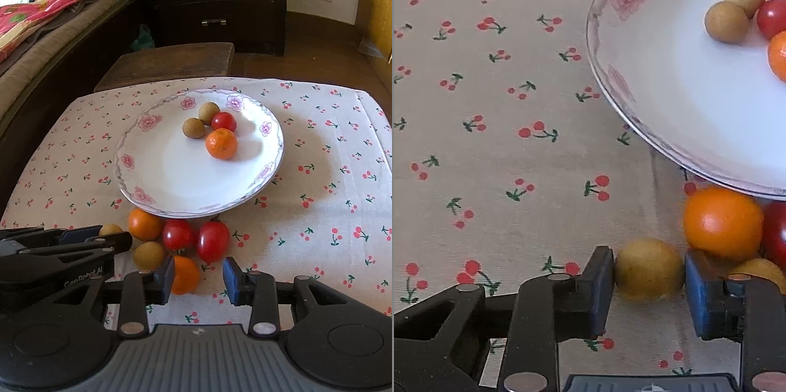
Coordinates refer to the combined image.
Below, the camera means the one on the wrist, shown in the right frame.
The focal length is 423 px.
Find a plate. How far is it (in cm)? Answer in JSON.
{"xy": [711, 129], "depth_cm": 21.2}
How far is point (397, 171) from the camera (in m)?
0.176
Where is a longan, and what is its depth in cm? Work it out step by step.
Position in the image: (650, 267)
Endpoints: (649, 238), (649, 299)
Apparent size = 299 - 238 = 61 px
Real size ≈ 2.3 cm
Distance = focal length · real size / apparent size = 423 · 2.3 / 61 = 15.9 cm
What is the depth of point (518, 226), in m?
0.177
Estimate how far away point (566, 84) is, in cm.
22.0
